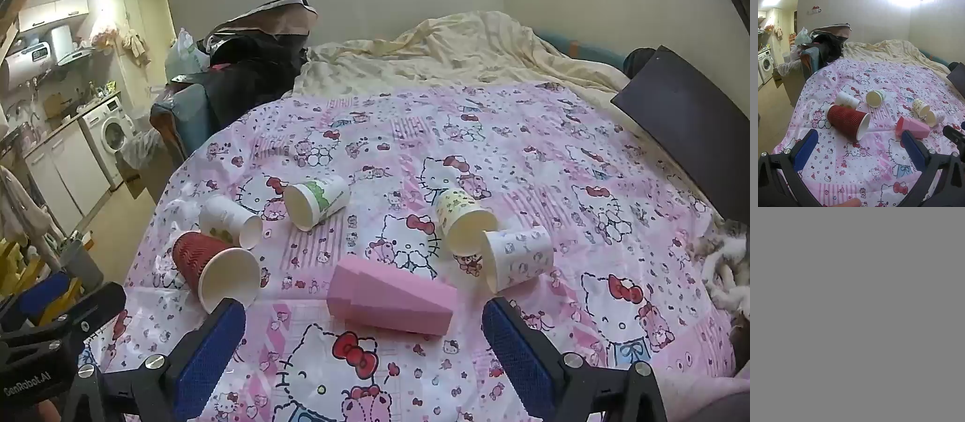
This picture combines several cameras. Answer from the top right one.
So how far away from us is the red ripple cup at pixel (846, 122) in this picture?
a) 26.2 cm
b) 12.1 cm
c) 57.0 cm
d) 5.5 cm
a) 26.2 cm
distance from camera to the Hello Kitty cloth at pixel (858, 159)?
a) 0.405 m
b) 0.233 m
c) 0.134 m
b) 0.233 m
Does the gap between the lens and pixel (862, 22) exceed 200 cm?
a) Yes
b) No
b) No
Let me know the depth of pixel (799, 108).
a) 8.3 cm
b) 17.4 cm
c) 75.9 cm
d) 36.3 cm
d) 36.3 cm
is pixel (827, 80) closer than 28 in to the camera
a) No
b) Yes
b) Yes
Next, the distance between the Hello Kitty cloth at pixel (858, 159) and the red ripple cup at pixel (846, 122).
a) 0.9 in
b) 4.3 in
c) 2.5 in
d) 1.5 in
b) 4.3 in
